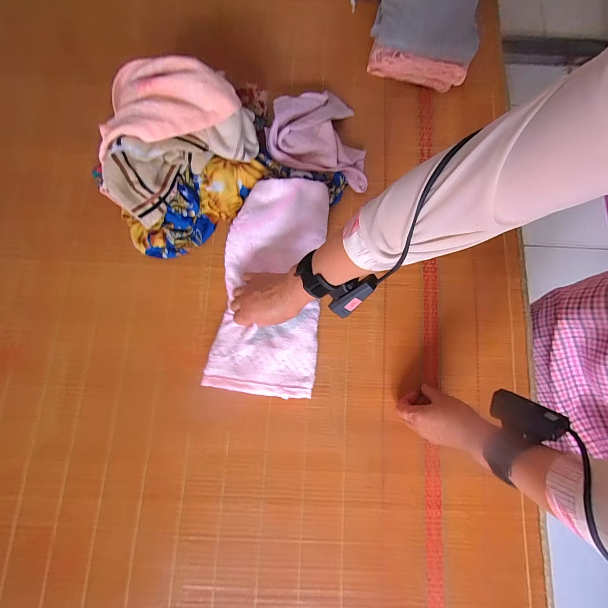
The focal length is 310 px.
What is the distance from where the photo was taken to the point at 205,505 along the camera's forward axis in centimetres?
48.9

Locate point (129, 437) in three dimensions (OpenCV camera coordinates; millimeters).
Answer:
(-281, 215, 506)

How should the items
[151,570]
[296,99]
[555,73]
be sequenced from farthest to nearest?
[555,73]
[296,99]
[151,570]

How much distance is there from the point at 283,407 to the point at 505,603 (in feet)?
1.43

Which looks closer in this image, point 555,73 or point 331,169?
point 331,169

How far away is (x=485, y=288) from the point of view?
556 mm

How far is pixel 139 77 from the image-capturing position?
47.7 centimetres

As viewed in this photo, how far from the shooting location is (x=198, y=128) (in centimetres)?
47.2

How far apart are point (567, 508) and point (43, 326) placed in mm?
750

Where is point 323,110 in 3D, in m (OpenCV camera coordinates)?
(0.036, -0.360, 0.583)

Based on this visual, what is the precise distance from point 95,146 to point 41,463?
0.57 m

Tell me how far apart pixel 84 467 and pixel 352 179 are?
663 mm

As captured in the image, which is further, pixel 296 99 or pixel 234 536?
pixel 296 99

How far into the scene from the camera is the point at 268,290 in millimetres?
444

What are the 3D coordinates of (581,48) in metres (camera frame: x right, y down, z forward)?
(1.229, -1.132, 1.393)

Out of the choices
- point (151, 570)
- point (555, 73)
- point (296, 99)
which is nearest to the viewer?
point (151, 570)

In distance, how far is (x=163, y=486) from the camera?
0.49m

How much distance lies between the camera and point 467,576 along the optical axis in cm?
47.1

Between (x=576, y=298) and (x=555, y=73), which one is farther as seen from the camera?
(x=555, y=73)

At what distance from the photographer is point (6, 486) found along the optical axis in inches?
19.52

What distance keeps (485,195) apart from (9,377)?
2.376ft

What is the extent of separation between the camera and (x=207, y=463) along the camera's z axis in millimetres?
500

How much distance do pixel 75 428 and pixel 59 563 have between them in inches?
7.68
